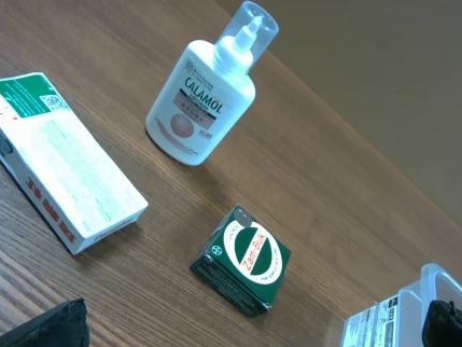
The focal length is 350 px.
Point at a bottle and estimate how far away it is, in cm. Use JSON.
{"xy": [206, 97], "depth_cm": 26.0}
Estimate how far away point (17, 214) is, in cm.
20.5
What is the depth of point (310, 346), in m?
0.284
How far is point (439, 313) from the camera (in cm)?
8.8
